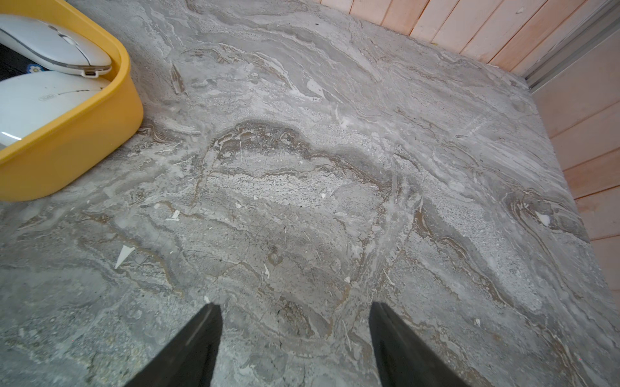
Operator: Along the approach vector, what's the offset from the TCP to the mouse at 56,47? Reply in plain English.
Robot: Approx. 15.1 cm.
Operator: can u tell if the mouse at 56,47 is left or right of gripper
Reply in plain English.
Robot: From what I can see, left.
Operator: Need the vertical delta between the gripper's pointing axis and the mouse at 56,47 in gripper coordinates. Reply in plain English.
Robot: Nudge it 10.8 cm up.
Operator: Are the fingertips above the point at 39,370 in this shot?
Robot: Yes.
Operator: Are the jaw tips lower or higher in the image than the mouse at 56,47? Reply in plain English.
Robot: The jaw tips are lower in the image.
